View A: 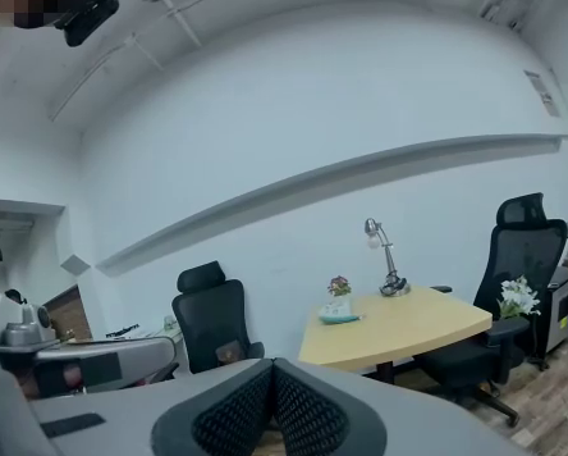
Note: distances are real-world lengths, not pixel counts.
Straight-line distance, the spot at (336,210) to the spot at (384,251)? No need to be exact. 16 inches
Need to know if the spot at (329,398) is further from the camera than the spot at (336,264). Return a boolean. false
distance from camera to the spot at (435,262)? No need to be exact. 44 inches
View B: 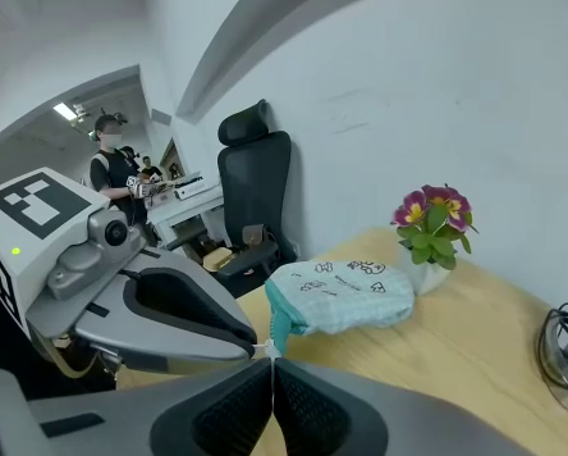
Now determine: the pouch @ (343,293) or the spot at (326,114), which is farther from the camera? the spot at (326,114)
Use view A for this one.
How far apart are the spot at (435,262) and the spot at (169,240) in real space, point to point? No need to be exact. 78 inches
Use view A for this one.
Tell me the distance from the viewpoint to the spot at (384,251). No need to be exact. 47 inches
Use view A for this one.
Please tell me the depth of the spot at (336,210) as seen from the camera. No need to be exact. 50 inches
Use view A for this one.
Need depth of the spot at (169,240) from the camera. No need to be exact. 56 inches
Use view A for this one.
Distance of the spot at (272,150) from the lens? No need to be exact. 47 inches
